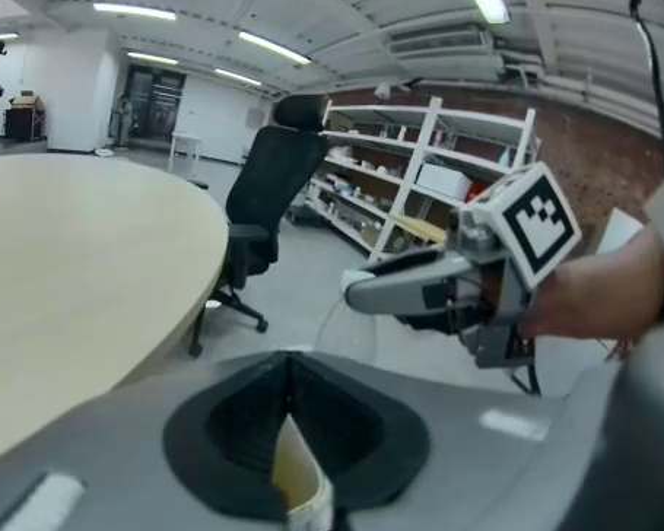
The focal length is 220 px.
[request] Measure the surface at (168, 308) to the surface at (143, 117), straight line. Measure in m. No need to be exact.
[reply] Somewhere around 6.8 m.
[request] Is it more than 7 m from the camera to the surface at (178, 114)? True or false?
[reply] False.
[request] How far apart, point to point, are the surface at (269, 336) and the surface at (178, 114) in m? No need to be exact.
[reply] ~6.1 m
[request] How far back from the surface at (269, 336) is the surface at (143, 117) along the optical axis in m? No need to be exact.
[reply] The gap is 2.5 m.
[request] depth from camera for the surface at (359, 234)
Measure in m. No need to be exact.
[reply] Roughly 2.8 m from the viewpoint.
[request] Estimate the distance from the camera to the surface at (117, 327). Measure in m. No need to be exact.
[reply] The camera is 0.1 m from the surface at (117, 327).
